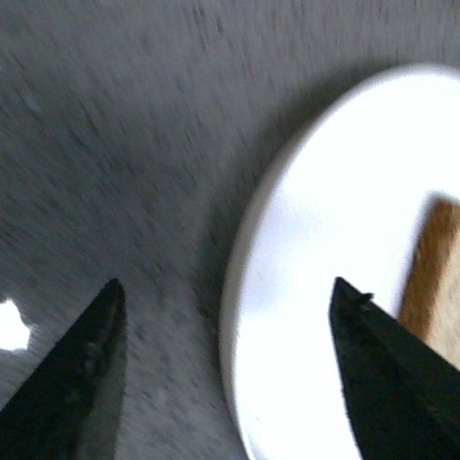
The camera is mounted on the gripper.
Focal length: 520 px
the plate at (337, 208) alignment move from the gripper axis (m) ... right: 0.051, down: 0.030
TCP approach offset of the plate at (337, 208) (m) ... 0.085
